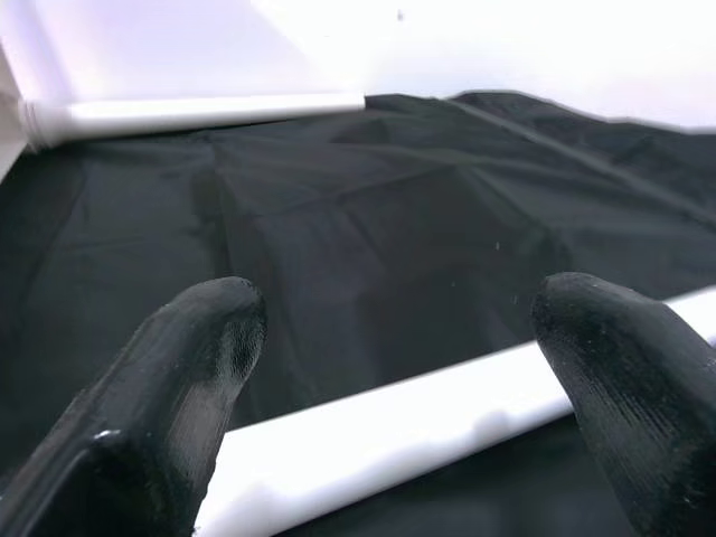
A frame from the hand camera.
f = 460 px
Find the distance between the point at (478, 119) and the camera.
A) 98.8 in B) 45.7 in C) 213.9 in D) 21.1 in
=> D
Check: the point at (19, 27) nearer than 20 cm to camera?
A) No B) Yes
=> A
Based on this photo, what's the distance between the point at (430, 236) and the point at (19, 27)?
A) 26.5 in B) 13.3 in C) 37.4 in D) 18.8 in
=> D
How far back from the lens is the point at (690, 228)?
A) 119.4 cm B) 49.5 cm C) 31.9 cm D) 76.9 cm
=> C
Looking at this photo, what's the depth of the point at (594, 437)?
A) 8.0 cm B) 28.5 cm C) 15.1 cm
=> A
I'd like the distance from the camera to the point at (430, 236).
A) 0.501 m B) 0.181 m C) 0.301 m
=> C
